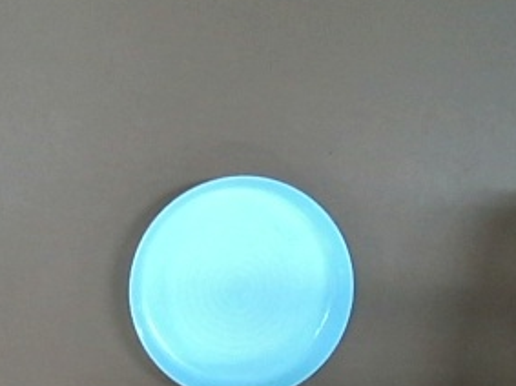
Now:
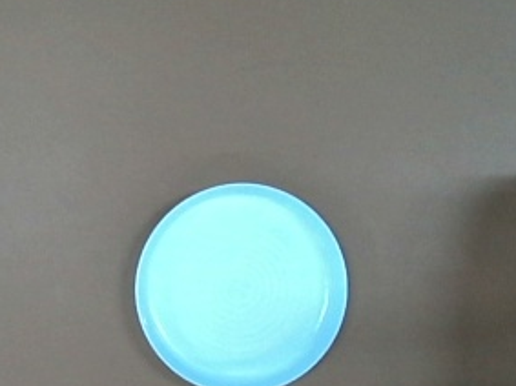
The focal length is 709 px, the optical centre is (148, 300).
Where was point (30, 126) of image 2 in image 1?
[26, 92]
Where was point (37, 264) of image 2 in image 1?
[23, 245]
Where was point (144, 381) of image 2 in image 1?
[130, 379]
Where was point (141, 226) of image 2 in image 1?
[139, 212]
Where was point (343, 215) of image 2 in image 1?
[354, 219]
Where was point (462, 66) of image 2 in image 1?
[491, 72]
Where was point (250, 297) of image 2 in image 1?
[250, 298]
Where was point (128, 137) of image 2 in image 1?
[133, 114]
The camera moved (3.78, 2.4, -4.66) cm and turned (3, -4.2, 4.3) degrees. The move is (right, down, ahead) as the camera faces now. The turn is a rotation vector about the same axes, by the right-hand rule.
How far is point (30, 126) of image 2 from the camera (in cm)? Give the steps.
Match in image 1: (26, 92)
Lens distortion: small
With the camera's turn undone = (26, 92) rotated by (-3, 4.2, -4.3) degrees = (67, 141)
Disparity in x = 67 - 30 = 37 px
Pixels from centre = 67 - 148 = -81 px
Depth = (focal length * move right - pixels from centre * move ahead) / disparity = (709 * 3.78 - (-81) * (-4.66)) / 37 = (2680.02 - 377.46) / 37 = 2302.56 / 37 = 62.2 cm
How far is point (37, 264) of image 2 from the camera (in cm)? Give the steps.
Match in image 1: (23, 245)
Lens distortion: small
With the camera's turn undone = (23, 245) rotated by (-3, 4.2, -4.3) degrees = (74, 290)
Disparity in x = 74 - 37 = 37 px
Pixels from centre = 74 - 148 = -74 px
Depth = (focal length * move right - pixels from centre * move ahead) / disparity = (709 * 3.78 - (-74) * (-4.66)) / 37 = (2680.02 - 344.84) / 37 = 2335.18 / 37 = 63.1 cm
